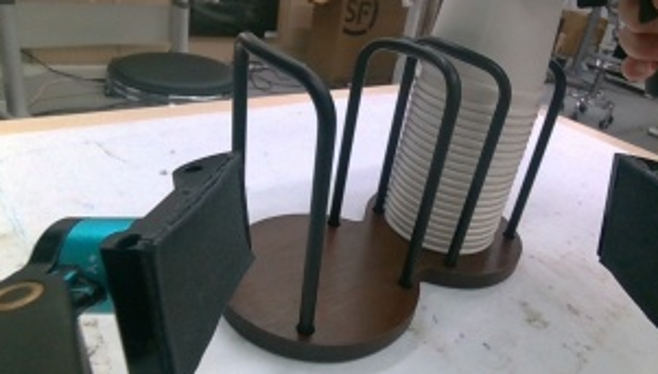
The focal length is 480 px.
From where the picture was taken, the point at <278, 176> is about 0.37 m away.
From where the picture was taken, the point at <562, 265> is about 0.31 m away.
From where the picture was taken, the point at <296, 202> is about 0.34 m away.
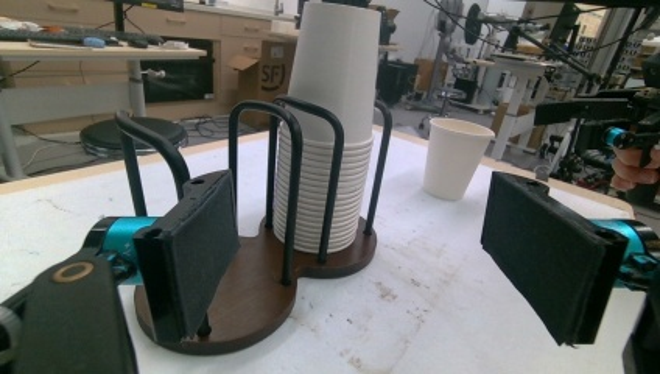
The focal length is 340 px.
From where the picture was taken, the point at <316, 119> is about 0.24 m away.
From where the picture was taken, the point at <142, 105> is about 1.82 m away.
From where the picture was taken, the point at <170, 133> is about 1.15 m away.
